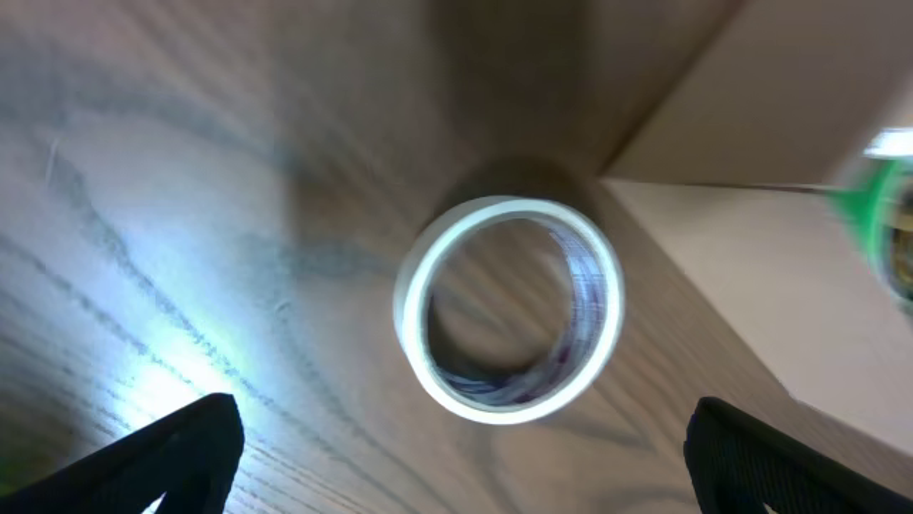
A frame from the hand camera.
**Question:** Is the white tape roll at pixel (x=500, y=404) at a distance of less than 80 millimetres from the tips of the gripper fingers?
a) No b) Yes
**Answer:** a)

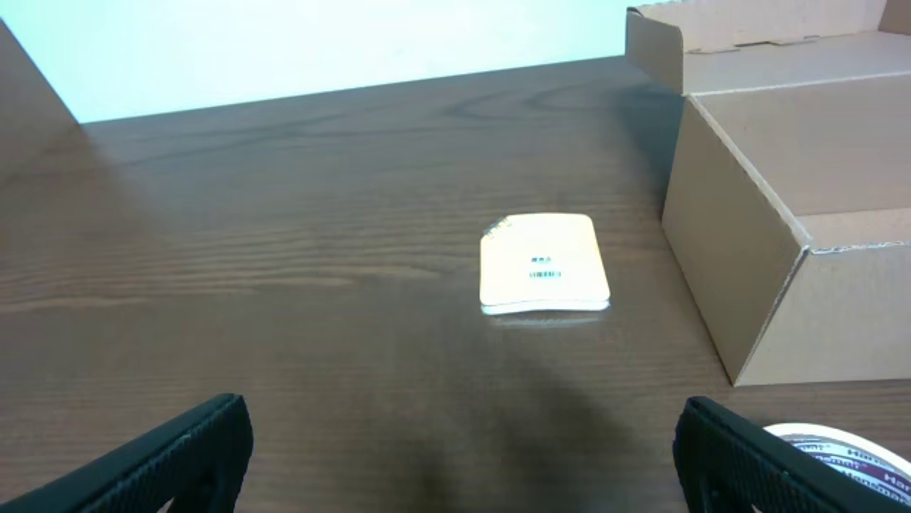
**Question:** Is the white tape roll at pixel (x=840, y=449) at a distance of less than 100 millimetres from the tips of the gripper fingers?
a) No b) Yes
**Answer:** a)

